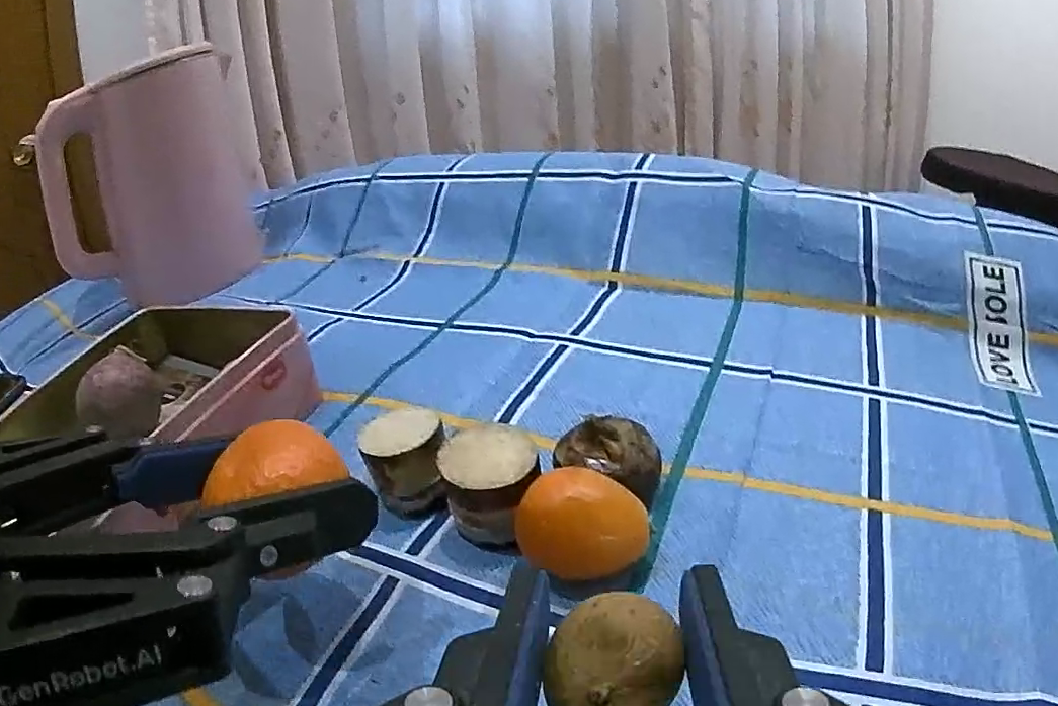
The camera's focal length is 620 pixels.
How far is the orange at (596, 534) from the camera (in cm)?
19.1
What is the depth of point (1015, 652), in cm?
15.1
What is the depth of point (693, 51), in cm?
130.9
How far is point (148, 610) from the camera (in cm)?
7.8
